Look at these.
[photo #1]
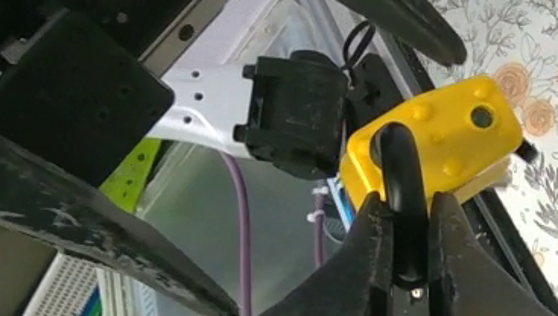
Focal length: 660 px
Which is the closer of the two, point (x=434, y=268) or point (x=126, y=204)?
point (x=434, y=268)
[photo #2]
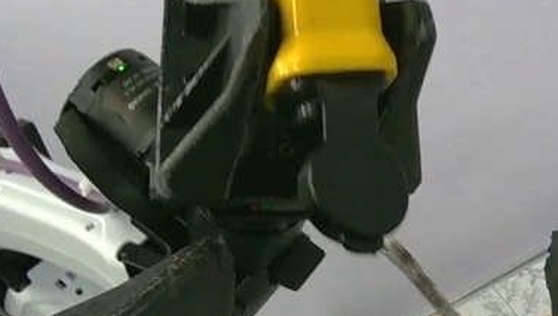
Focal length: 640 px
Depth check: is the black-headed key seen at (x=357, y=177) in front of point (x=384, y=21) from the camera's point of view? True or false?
True.
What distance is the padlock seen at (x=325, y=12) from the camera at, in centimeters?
13.8
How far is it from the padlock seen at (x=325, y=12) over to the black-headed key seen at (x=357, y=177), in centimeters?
3.8
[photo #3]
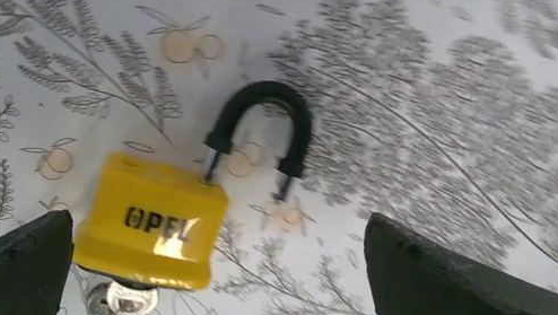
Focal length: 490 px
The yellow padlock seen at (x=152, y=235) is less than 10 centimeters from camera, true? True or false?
False.
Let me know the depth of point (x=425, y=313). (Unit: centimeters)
10.6
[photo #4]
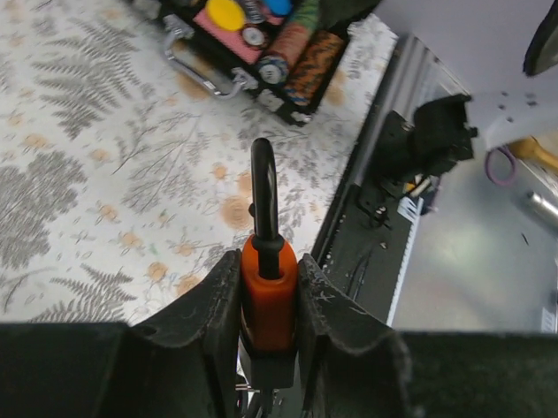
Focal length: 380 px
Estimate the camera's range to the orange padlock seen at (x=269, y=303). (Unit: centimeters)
12.1
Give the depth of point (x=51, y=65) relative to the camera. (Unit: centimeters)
39.3
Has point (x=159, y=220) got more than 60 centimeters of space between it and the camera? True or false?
False.
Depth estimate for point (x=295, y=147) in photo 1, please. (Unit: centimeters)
47.6
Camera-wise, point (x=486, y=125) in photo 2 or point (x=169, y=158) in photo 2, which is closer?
point (x=169, y=158) in photo 2
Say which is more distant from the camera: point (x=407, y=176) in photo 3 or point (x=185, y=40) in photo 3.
point (x=407, y=176) in photo 3
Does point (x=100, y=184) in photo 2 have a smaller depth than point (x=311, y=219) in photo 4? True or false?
True.
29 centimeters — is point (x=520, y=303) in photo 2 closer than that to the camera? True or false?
False.
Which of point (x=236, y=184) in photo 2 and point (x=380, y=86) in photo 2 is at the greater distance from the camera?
point (x=236, y=184) in photo 2
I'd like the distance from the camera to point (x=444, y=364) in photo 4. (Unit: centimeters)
3.2
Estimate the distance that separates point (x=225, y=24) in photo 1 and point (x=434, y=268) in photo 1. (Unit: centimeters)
76.7
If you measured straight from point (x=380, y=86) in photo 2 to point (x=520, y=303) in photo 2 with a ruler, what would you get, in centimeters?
61.4
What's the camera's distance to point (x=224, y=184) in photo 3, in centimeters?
18.2
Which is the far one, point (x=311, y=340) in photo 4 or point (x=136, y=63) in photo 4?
point (x=136, y=63) in photo 4
